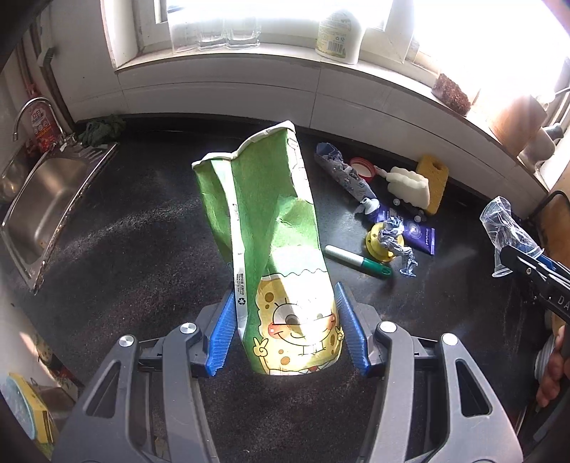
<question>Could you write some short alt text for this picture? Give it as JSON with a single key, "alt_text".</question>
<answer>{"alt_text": "A gripper with blue-tipped fingers at a green package with a cartoon face, above a dark counter scattered with small items, with a sink to the left."}</answer>
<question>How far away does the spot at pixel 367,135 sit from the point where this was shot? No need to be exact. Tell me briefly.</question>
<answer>Approximately 349 millimetres.</answer>
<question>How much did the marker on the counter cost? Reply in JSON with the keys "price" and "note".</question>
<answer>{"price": null, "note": "The photo doesn't show what the marker cost, so I can't tell."}</answer>
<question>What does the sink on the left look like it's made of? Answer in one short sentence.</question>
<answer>It seems to be made of stainless steel.</answer>
